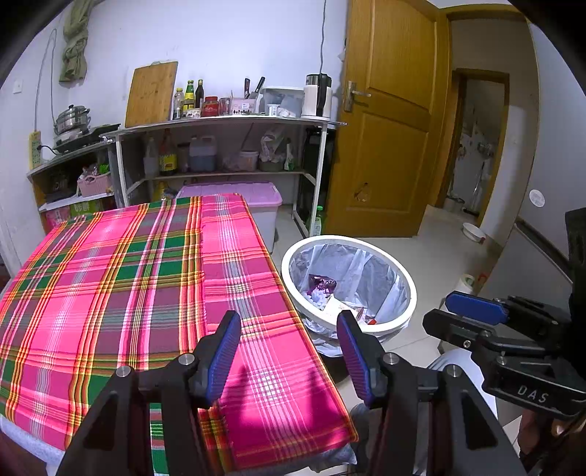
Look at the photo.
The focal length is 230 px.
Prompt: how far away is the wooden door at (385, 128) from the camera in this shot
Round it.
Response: The wooden door at (385, 128) sits about 108 cm away.

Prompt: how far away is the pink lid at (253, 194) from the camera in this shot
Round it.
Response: The pink lid at (253, 194) sits about 109 cm away.

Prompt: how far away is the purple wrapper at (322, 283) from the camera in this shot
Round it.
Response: The purple wrapper at (322, 283) sits about 45 cm away.

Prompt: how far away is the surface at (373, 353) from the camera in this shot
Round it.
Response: The surface at (373, 353) sits about 8 cm away.

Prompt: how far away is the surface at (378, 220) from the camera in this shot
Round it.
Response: The surface at (378, 220) sits about 143 cm away.

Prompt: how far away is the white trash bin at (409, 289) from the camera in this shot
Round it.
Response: The white trash bin at (409, 289) sits about 36 cm away.

